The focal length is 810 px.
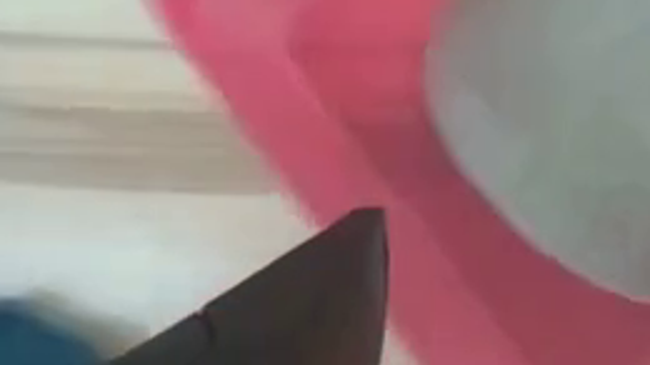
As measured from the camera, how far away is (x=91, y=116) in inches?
11.93

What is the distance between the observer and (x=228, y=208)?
11.30 inches

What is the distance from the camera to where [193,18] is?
230mm

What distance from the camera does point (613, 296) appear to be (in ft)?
0.806

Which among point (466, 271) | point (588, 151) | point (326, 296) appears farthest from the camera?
point (466, 271)

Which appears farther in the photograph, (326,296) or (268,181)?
(268,181)

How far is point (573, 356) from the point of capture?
0.251 m

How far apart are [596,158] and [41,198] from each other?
0.196 metres

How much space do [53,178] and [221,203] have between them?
2.41 inches

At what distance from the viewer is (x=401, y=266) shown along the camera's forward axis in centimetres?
26.8

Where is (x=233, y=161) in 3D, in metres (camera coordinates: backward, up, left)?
(-0.287, 0.008, 0.029)

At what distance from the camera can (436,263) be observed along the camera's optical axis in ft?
0.868

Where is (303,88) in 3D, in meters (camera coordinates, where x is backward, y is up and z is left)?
(-0.277, 0.032, 0.006)

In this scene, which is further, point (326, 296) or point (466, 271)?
point (466, 271)

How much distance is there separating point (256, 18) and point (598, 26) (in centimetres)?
11.5

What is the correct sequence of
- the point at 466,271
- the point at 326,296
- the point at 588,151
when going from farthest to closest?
the point at 466,271, the point at 588,151, the point at 326,296

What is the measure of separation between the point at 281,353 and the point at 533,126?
156 mm

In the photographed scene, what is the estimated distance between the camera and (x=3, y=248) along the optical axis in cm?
31.1

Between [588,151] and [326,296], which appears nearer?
[326,296]

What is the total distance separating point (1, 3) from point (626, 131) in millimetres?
229

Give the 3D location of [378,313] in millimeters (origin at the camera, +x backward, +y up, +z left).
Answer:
(-98, -15, -7)

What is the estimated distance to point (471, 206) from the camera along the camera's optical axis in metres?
0.261
